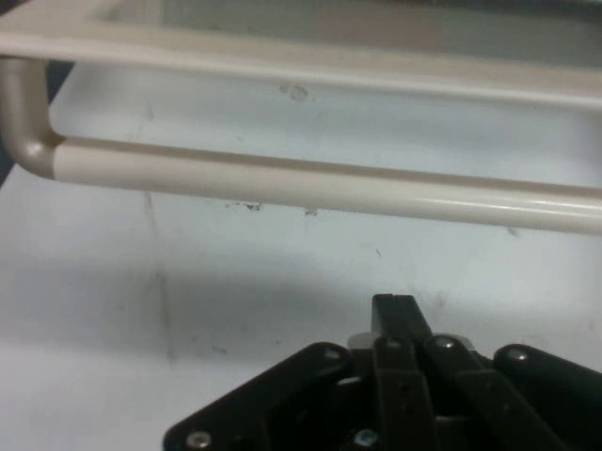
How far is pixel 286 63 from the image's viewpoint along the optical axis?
0.206 m

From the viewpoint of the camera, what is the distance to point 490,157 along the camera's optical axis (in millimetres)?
387

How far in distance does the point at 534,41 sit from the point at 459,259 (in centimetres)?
19.3

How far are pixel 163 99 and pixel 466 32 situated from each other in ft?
0.749

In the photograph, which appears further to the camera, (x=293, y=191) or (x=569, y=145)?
(x=569, y=145)

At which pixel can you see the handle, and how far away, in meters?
(310,183), 0.219 meters

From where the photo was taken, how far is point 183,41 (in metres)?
0.213

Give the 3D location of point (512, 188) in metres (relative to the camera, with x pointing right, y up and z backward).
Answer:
(0.082, 0.014, -0.223)

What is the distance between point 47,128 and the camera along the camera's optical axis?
22.5 cm

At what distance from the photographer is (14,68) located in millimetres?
209

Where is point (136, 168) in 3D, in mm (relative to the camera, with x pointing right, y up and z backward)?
(-64, 22, -220)

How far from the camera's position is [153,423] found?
29.2 centimetres

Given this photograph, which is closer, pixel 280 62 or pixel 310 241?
pixel 280 62

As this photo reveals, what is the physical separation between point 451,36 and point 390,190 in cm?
25.4

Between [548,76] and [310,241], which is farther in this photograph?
[310,241]

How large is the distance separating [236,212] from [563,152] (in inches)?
8.89

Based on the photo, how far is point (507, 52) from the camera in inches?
16.57

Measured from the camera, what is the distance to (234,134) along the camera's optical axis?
38.8 centimetres
